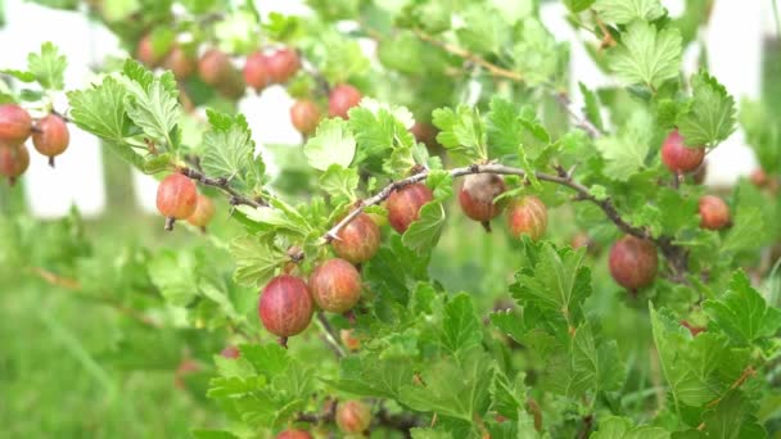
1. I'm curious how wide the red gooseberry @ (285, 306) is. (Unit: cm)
The red gooseberry @ (285, 306): about 1.9 cm.
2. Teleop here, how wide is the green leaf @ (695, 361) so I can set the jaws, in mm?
34 mm, roughly.
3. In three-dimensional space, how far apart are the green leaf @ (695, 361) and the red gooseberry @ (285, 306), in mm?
It's about 140 mm.
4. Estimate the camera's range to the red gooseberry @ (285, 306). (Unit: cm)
Close to 48.6 cm.
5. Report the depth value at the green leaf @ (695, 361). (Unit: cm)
The green leaf @ (695, 361) sits about 48.0 cm away.
